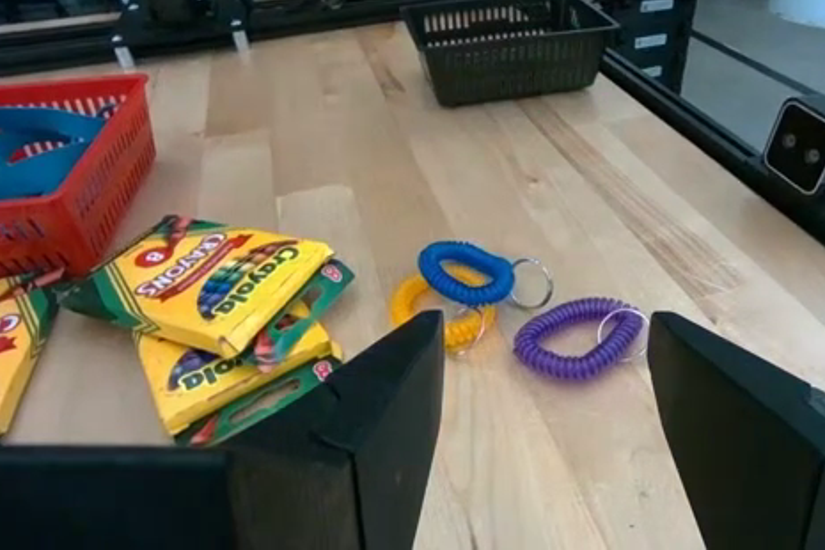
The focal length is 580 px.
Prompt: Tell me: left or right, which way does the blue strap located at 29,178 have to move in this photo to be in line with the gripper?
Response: Right.

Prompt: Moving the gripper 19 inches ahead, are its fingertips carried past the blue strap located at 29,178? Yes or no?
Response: Yes.

